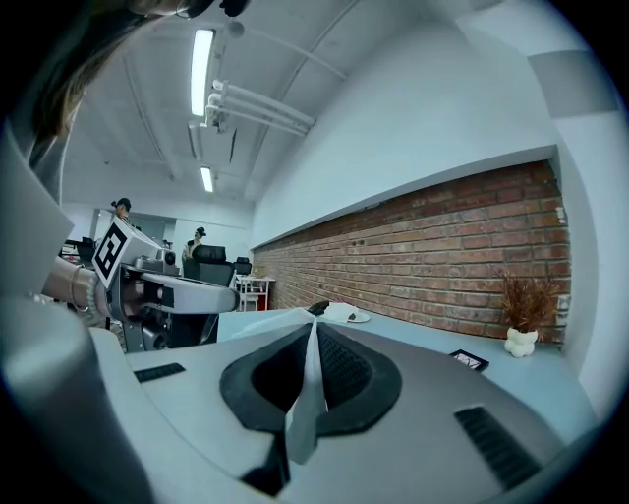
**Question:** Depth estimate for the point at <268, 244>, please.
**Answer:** 305.2 centimeters

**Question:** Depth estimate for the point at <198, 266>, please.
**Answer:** 118.8 centimeters

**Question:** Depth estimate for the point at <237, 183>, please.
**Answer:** 365.6 centimeters

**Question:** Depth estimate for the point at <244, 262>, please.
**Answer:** 368.2 centimeters

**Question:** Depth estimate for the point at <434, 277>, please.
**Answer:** 57.3 centimeters

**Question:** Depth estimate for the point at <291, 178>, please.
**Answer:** 195.2 centimeters

